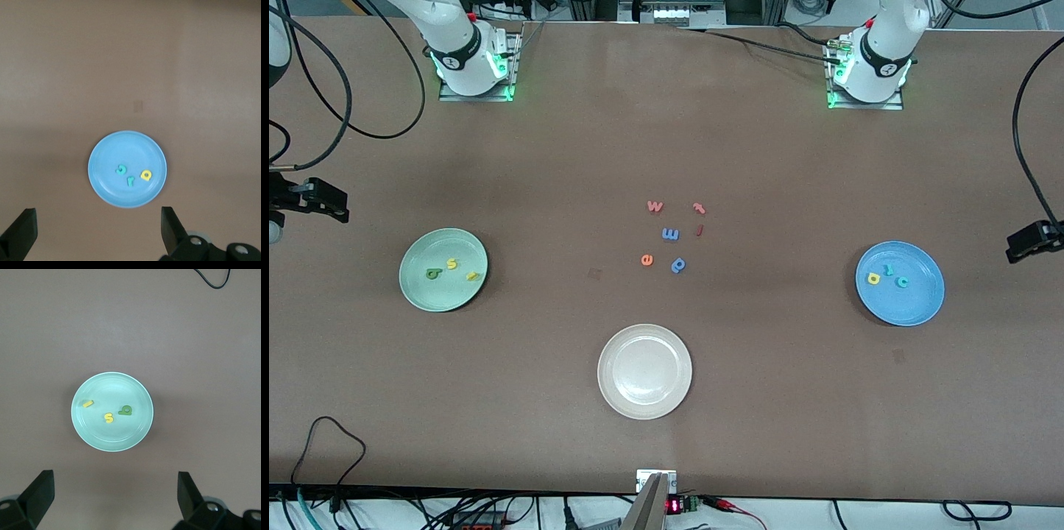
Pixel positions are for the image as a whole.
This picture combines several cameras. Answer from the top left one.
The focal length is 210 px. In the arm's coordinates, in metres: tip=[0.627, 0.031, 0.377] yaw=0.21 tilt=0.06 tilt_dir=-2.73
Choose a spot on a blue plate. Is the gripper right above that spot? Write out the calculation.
Blue plate: at (117, 152)
Spot straight below the gripper: (119, 141)
Gap right in the picture ≈ -0.005 m
Gap up in the picture ≈ -0.028 m
Picture right, in the arm's axes = (cos(yaw), sin(yaw)) = (cos(0.21), sin(0.21)) = (0.978, 0.208)
Picture up, in the arm's axes = (-sin(yaw), cos(yaw)) = (-0.208, 0.978)
Move = gap right × picture right + gap up × picture up = -0.005 × (0.978, 0.208) + (-0.028) × (-0.208, 0.978) = (0.001, -0.028) m
New position = tip + move = (0.627, 0.031) + (0.001, -0.028) = (0.628, 0.003) m
Length of the move = √(0.001² + (-0.028)²) = 0.028 m
Lined up (within 0.02 m)? 0.028 ≥ 0.02, so no
